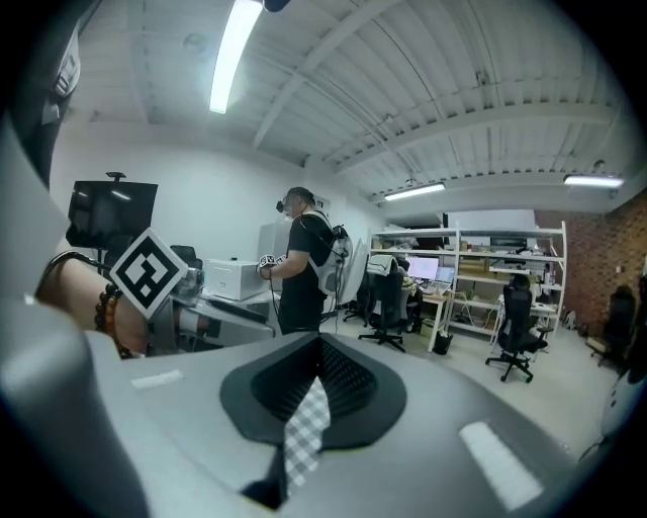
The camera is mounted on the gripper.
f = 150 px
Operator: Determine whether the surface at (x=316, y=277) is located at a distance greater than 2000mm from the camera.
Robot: no
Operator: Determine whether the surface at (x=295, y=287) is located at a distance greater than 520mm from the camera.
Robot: yes
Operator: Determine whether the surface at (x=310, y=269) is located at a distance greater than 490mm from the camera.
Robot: yes
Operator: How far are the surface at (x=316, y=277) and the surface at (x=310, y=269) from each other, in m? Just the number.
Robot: 0.077
